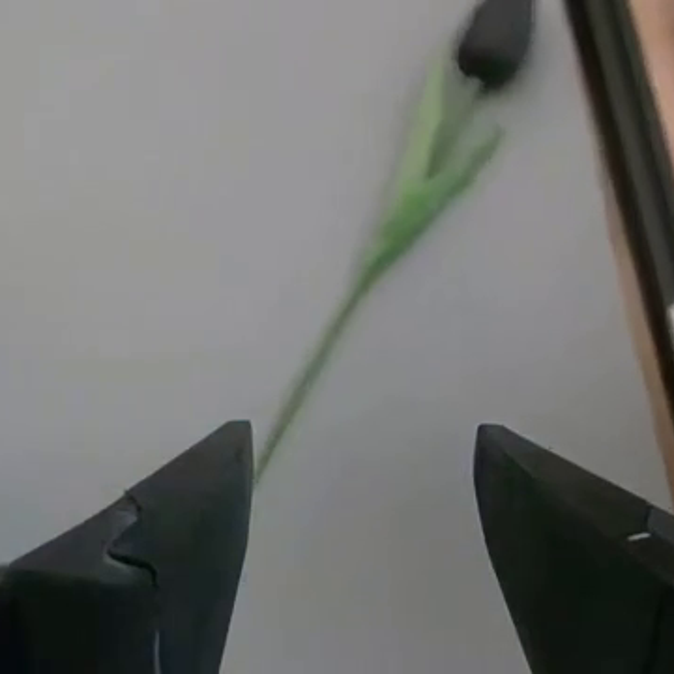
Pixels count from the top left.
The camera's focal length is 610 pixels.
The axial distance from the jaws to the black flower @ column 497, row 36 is 212 mm.
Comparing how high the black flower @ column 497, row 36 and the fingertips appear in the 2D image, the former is higher.
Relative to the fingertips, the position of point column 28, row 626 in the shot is lower.
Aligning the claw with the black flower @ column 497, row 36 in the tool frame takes 74 mm to the right and 89 mm up.
